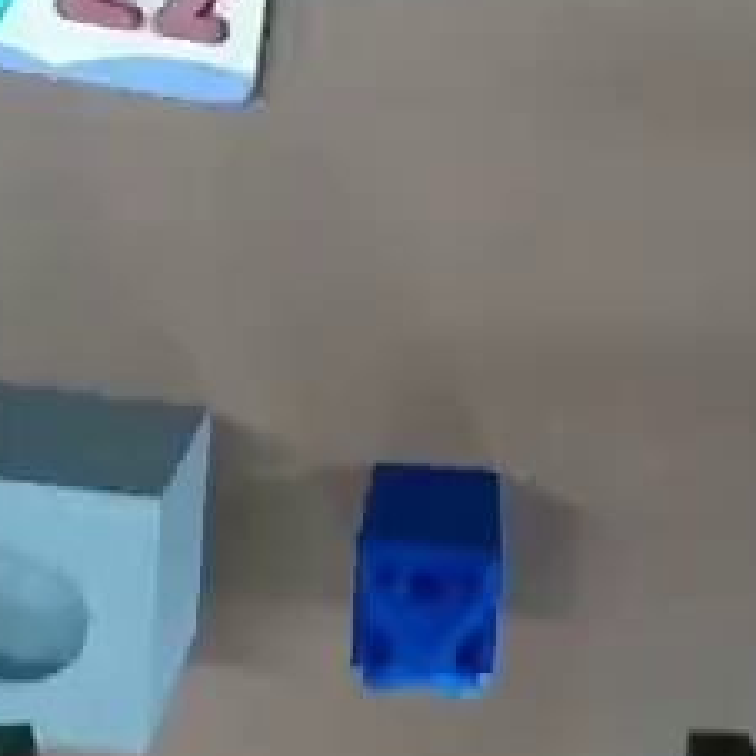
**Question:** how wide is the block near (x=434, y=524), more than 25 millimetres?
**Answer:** yes

